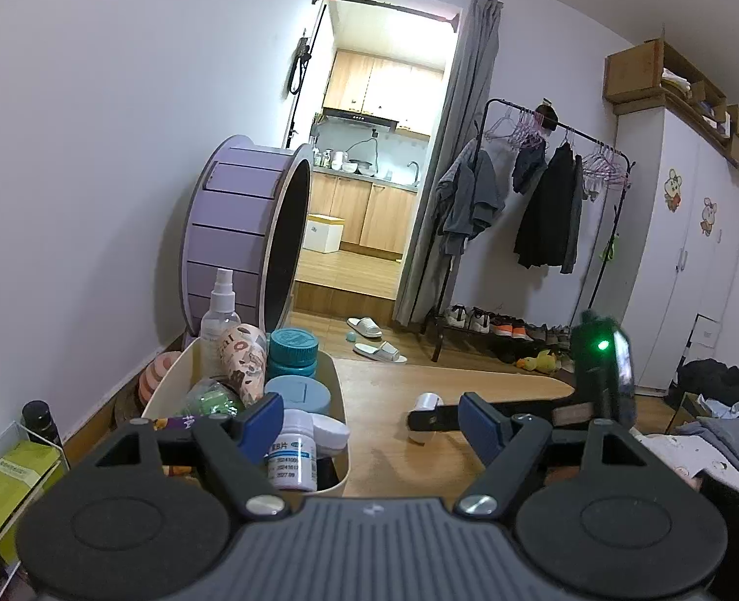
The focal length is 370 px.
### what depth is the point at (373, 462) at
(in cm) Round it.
31cm

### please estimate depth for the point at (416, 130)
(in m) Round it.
3.51m

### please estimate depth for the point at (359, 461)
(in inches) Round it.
12in

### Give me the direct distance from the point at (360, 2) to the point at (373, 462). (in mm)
2785mm

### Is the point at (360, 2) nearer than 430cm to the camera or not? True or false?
true

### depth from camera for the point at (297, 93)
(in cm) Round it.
229cm

